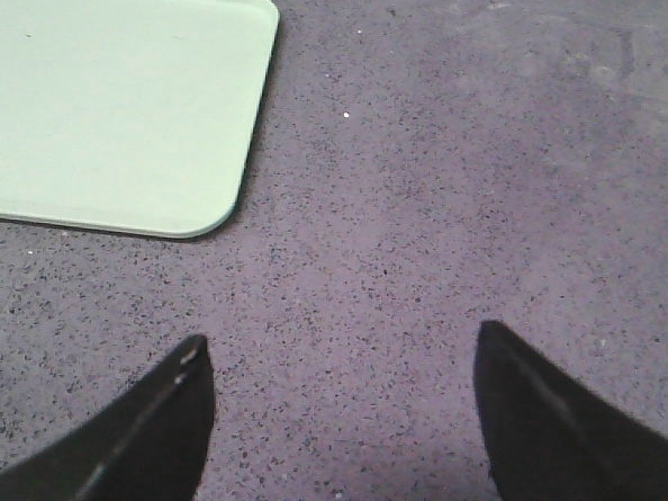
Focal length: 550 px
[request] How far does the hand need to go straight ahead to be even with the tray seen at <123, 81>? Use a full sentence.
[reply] The along-axis distance from the fingertips to the tray seen at <123, 81> works out to 34.0 centimeters.
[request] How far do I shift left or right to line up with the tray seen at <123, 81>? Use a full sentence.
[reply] The sideways correction needed to align the end effector with the tray seen at <123, 81> is 17.2 centimeters left.
